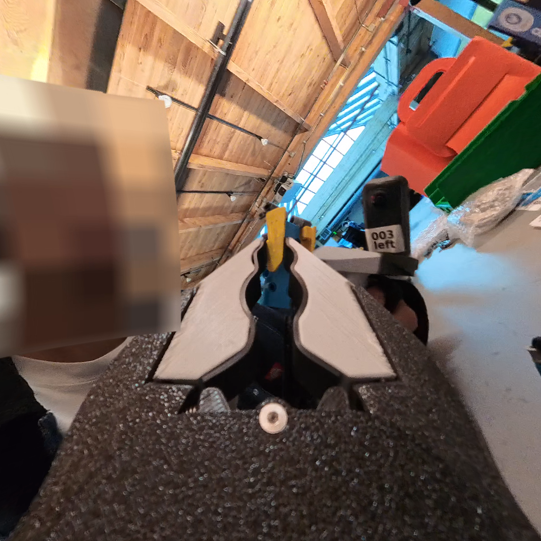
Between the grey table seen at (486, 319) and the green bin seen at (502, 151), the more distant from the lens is the green bin.
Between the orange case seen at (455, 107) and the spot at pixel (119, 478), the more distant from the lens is the orange case seen at (455, 107).
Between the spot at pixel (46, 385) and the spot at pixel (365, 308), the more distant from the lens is the spot at pixel (46, 385).
